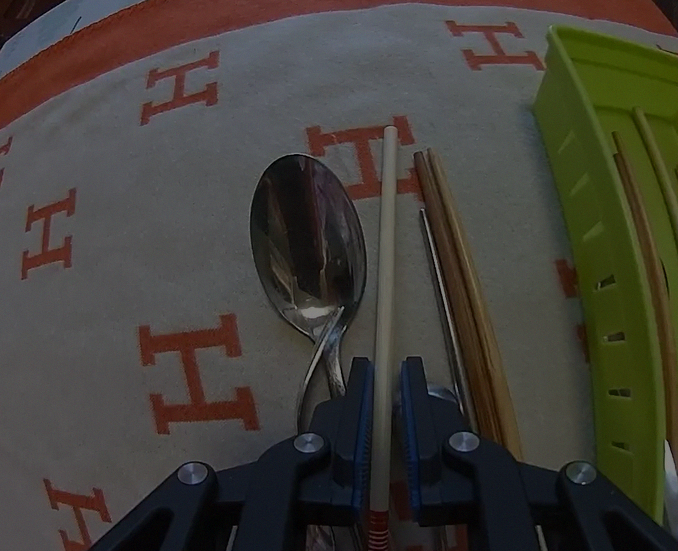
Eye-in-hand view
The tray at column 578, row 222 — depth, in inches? Around 5.1 in.
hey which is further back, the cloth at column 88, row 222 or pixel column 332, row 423 The cloth at column 88, row 222.
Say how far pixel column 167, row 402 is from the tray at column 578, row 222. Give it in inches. Around 7.1 in.
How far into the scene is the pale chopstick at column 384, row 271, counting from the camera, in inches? Around 5.5 in.
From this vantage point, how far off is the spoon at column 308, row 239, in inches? Around 5.0 in.
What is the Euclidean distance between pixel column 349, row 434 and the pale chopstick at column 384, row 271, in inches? Around 2.7 in.
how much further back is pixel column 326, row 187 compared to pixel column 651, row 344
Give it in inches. Around 1.7 in.
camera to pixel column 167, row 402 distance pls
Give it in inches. Around 5.4 in.
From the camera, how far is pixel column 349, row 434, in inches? Around 3.4 in.
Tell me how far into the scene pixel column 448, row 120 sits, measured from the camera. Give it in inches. Around 6.3 in.
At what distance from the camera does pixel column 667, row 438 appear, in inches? Around 3.9 in.
